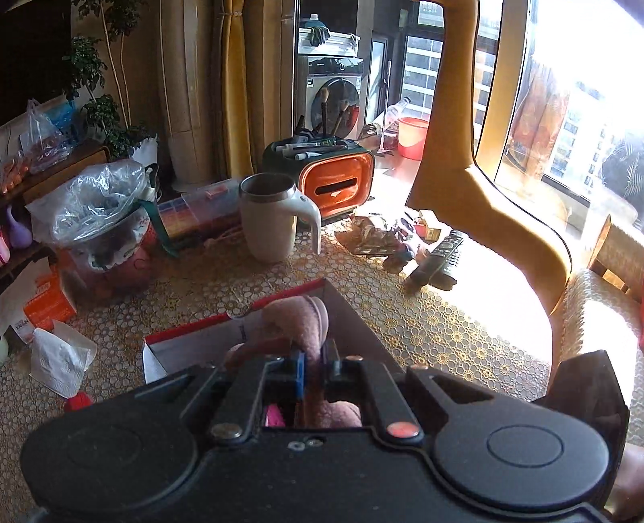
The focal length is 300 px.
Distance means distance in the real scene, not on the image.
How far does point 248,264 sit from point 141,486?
0.461m

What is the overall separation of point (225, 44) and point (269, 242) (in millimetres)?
1292

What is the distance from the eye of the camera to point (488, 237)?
0.816 m

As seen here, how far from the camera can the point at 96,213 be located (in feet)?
1.043

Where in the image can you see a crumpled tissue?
[60,358]

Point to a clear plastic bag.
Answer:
(97, 213)

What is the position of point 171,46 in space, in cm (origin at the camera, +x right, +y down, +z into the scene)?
(-72.1, -113.3, 103.9)

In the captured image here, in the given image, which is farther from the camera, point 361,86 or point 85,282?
point 361,86

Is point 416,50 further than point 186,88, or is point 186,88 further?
point 416,50

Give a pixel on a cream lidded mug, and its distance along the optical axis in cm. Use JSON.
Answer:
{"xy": [271, 215], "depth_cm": 41.9}

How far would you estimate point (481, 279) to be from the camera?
1.581 ft

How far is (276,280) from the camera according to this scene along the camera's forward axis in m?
0.463

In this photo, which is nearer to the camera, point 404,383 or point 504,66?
point 404,383

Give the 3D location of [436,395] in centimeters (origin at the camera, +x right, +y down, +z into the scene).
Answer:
(3.2, 3.3, 7.2)

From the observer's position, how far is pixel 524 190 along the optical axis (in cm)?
168.5

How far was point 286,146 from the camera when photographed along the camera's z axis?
0.503 meters

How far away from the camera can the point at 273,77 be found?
1.297 metres

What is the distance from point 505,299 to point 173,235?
593 mm

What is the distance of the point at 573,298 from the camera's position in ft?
2.029

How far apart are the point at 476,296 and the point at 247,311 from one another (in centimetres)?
37.1
